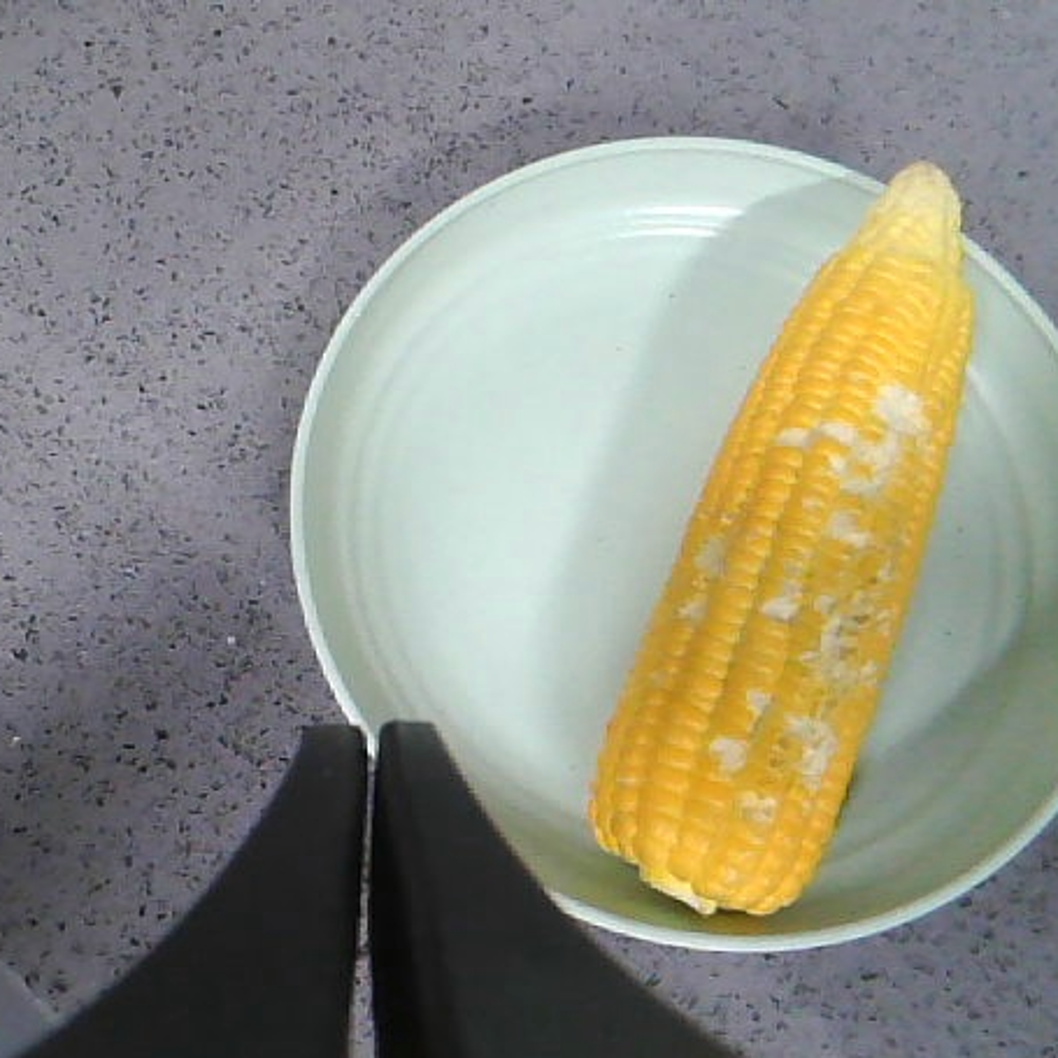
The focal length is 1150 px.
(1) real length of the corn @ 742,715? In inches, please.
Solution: I make the corn @ 742,715 about 6.6 inches.
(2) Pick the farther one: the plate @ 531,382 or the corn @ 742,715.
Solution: The plate, by depth.
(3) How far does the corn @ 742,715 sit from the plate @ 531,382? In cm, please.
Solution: approx 10.8 centimetres
